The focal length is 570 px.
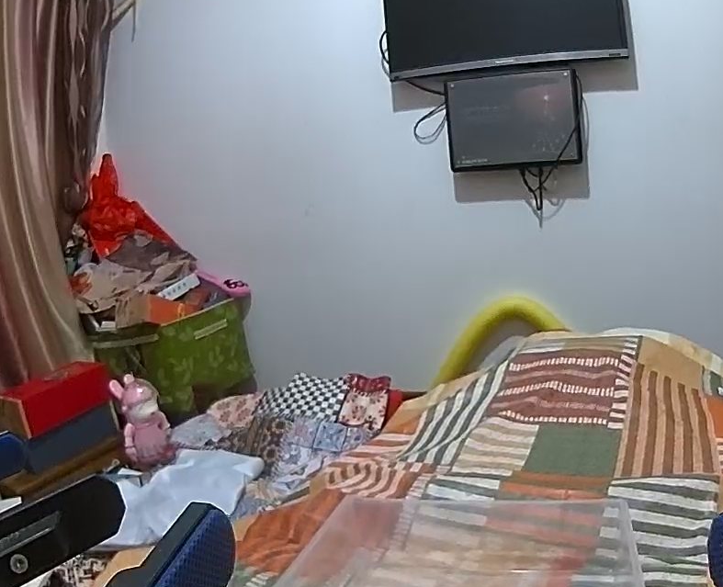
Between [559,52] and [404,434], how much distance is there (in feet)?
4.043

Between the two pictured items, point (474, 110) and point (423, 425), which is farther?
point (474, 110)

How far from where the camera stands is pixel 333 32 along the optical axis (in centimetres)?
181.9

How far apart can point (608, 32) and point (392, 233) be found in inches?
36.91

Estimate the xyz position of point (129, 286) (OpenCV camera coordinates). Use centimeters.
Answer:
(-87.4, -4.5, 201.2)

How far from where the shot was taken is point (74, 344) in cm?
182.1

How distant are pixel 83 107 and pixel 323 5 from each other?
42.95 inches

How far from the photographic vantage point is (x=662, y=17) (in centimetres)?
138.5

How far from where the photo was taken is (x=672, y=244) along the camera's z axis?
4.960ft

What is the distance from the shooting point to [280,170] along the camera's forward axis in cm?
199.6

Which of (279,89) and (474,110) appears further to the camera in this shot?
(279,89)

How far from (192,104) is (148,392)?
1.304 meters

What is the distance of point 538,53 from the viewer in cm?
149.8

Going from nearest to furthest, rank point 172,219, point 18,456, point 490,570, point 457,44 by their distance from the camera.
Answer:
1. point 18,456
2. point 490,570
3. point 457,44
4. point 172,219

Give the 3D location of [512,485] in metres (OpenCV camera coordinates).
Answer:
(0.163, 0.212, 0.586)

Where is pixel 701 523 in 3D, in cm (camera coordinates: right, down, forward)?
(34.0, 23.1, 46.6)

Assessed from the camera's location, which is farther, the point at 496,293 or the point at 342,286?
the point at 342,286

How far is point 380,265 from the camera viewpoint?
190.9 centimetres

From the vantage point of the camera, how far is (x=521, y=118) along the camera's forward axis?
1.555m

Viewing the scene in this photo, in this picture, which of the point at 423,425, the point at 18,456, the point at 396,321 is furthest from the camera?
the point at 396,321

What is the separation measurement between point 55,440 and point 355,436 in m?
0.717

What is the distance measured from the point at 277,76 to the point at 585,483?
178.0 cm

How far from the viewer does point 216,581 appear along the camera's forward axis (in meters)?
0.098
